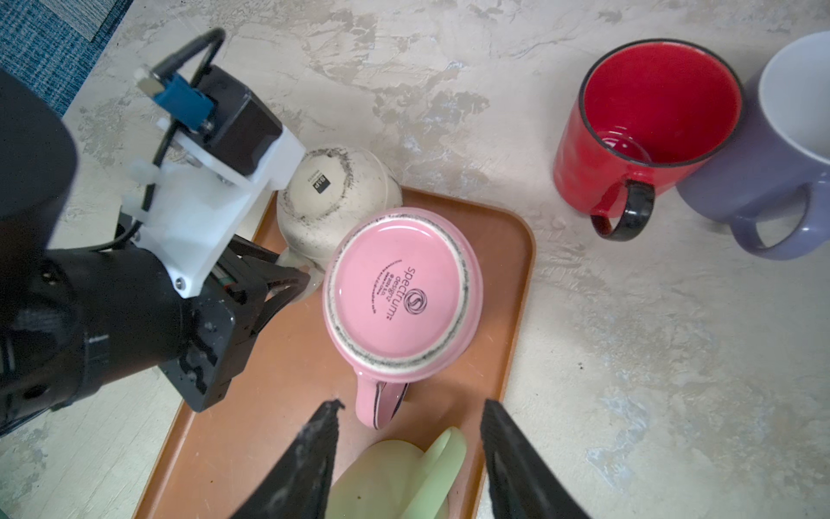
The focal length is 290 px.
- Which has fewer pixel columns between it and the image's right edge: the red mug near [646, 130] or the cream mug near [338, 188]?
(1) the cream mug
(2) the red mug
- (2)
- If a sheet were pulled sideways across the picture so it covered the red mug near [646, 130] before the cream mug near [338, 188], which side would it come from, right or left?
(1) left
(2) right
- (2)
